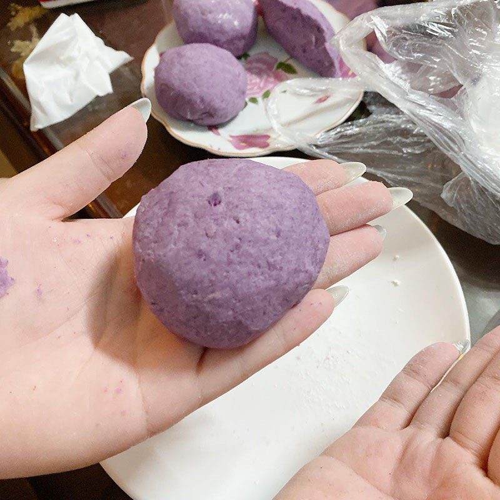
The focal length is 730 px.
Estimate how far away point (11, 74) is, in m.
0.469
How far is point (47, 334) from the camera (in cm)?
31.0
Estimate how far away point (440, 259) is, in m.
0.358
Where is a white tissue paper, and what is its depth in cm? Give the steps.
Position in the image: (67, 70)
Edges: (31, 129), (92, 32)
Size in the image = √((92 - 31)² + (129 - 32)²) = 115 px
True size ≈ 7.0 cm
Depth = focal length × true size / size in the image = 730 × 7.0 / 115 = 44.4 cm
